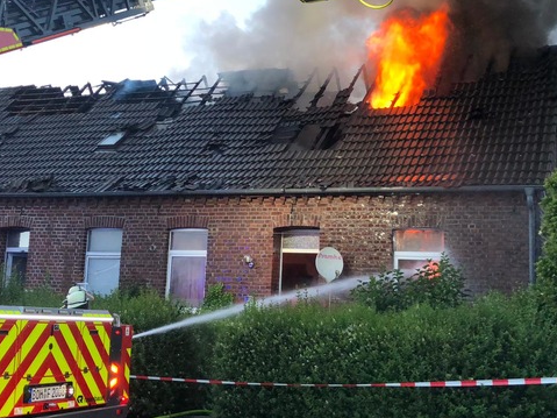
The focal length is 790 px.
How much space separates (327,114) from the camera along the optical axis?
56.1 ft

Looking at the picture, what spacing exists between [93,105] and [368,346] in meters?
13.7

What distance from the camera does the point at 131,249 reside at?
16737 mm

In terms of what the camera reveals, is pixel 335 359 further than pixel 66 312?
Yes

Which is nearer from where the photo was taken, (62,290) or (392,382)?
(392,382)

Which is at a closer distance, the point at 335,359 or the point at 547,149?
the point at 335,359

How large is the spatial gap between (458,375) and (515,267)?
5.09m

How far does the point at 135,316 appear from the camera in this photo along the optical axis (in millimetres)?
10684

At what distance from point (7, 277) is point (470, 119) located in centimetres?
913

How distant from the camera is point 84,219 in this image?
17.1 meters

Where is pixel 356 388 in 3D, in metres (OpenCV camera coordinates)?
(0.88, 2.01, 8.99)

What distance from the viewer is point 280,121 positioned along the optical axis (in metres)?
17.5

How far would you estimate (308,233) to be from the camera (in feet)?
50.3

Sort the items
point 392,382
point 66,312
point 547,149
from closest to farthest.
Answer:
point 66,312 → point 392,382 → point 547,149

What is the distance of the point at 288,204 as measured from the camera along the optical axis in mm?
15310

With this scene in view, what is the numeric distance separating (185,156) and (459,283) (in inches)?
287

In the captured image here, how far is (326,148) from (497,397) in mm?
8457

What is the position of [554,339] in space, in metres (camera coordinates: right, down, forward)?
(3.13, 1.48, 9.03)

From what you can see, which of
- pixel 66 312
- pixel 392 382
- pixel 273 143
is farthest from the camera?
pixel 273 143

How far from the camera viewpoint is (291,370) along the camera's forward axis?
9432 millimetres

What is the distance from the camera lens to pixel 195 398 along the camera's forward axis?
10.8 m

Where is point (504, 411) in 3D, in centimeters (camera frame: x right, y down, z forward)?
(239, 214, 849)

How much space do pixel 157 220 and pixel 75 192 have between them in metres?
2.06
